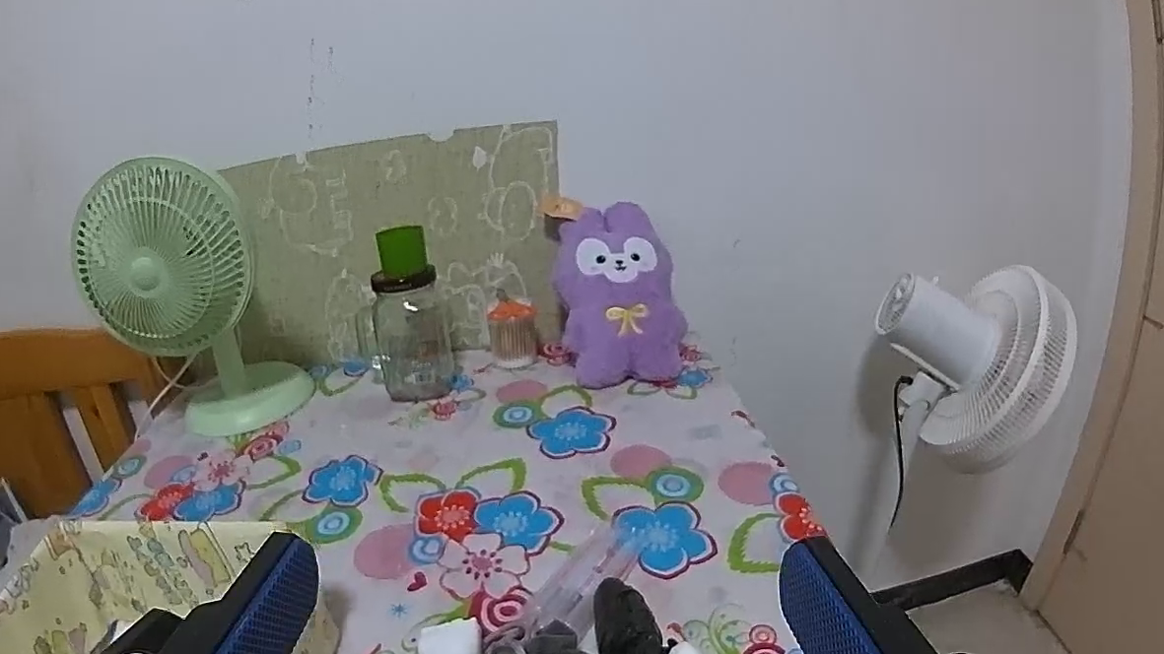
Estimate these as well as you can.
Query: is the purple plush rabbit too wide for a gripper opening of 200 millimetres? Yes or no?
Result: no
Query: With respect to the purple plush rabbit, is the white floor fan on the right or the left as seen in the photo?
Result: right
